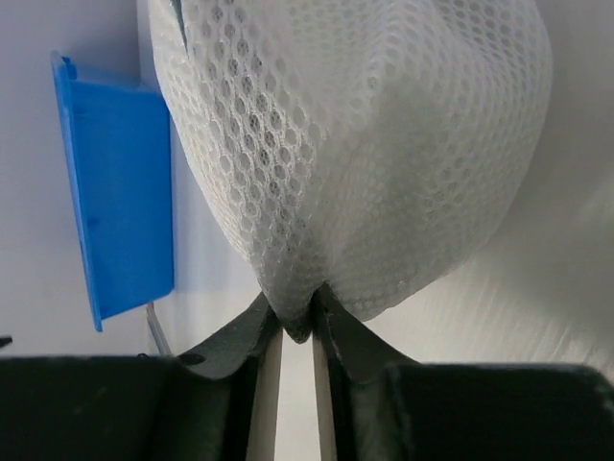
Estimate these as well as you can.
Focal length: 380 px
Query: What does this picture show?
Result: A close view of a dark two-fingered gripper holding white mesh material over a pale surface, with a blue plastic container at the left.
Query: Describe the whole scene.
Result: A dark gripper is pinching the end of a piece of white mesh fabric that looks like a bag. The mesh hangs over a plain, pale surface, and a blue plastic bin sits off to the left.
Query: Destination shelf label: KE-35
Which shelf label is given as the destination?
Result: KE-35
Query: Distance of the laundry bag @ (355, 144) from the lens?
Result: 0.088 m
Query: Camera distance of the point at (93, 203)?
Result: 0.496 m
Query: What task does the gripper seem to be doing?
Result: Picking up or moving a white mesh bag
